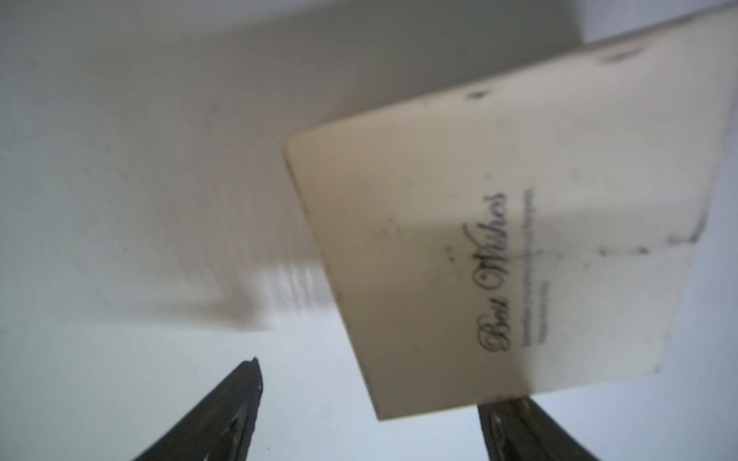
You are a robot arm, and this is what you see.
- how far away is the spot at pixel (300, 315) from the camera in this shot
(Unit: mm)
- roughly 107 millimeters
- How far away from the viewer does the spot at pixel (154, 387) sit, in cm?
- roughly 12.0 centimeters
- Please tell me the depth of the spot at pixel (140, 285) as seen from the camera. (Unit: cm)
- roughly 9.9 centimeters
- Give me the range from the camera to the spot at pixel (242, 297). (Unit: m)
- roughly 0.103 meters
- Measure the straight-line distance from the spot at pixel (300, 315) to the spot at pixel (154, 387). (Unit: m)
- roughly 0.081 meters
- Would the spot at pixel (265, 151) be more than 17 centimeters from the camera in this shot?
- no
